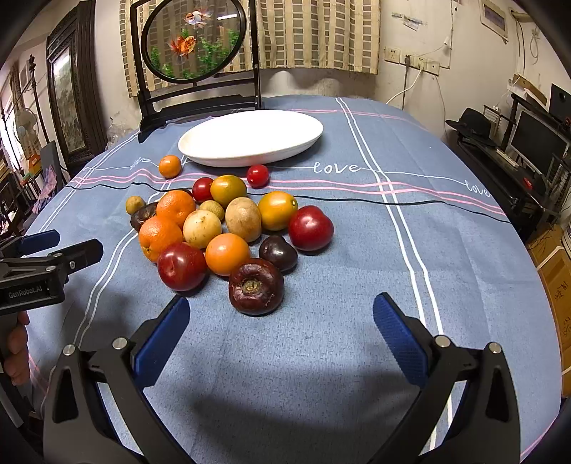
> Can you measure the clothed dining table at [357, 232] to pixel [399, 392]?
It comes to 0.151 metres.
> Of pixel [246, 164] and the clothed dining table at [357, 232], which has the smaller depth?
Pretty sure it's the clothed dining table at [357, 232].
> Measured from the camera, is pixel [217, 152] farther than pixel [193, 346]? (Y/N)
Y.
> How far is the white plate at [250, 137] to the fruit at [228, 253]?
Estimated: 0.297 metres.
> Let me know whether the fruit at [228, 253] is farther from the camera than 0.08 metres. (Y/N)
Y.
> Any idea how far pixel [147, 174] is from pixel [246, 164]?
Around 0.180 metres, point to point.
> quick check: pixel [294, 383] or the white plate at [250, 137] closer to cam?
It's pixel [294, 383].
